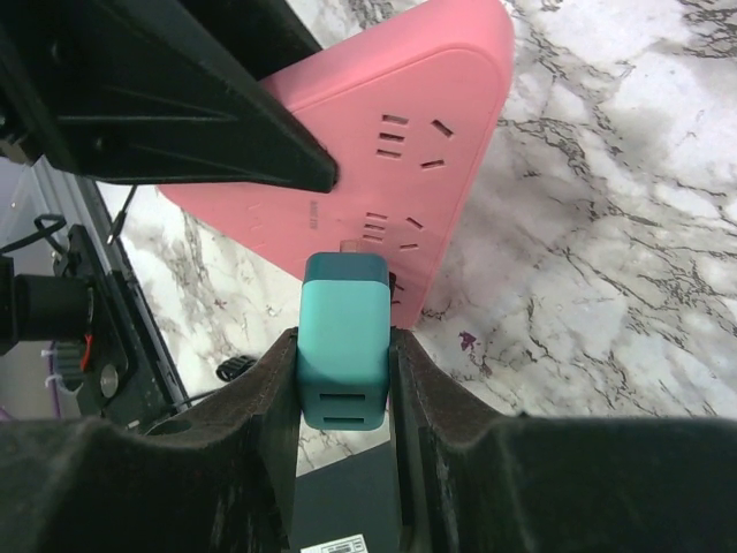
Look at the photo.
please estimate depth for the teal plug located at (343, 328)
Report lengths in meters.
~0.13 m

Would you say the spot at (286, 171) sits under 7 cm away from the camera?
Nope

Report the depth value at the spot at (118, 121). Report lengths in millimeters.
~127 mm

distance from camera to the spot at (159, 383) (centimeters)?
~38 cm

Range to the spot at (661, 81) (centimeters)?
~19 cm

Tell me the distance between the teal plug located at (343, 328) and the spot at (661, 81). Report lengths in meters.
~0.17 m

